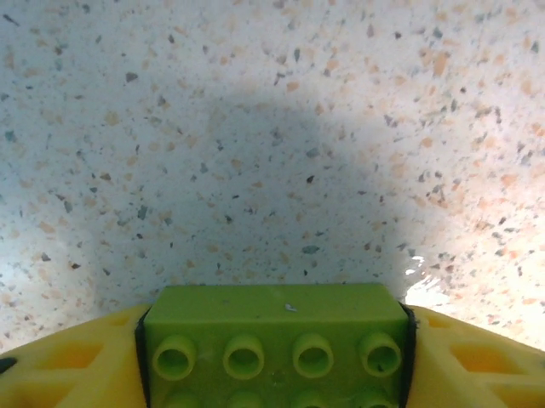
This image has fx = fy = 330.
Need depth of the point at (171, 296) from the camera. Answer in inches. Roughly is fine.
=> 4 in
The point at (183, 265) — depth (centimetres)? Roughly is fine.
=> 9 cm
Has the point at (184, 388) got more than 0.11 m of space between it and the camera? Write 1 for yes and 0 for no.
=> 0
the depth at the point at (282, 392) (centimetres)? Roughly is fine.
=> 8 cm
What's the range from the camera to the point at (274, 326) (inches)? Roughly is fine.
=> 3 in
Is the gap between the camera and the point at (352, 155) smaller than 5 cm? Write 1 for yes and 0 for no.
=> 0
